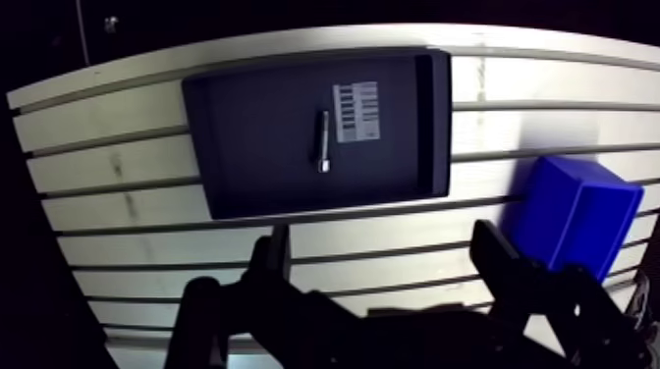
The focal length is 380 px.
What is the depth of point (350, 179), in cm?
33.3
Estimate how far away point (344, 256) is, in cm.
38.5
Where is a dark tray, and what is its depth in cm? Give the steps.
Location: (247, 167)
Endpoints: (194, 144), (451, 118)
Span in pixels = sqrt((451 - 194)**2 + (144 - 118)**2) = 258 px
Physical span ~ 20.8 cm
Depth = focal length * physical span / span in pixels = 380 * 20.8 / 258 = 30.6 cm
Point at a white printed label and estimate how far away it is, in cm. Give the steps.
Location: (357, 111)
Endpoints: (355, 82), (358, 141)
Span in pixels = sqrt((358 - 355)**2 + (141 - 82)**2) = 59 px
Physical span ~ 5.0 cm
Depth = focal length * physical span / span in pixels = 380 * 5.0 / 59 = 32.2 cm
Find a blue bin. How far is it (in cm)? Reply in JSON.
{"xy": [579, 220], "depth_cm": 36.0}
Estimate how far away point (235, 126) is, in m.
0.310
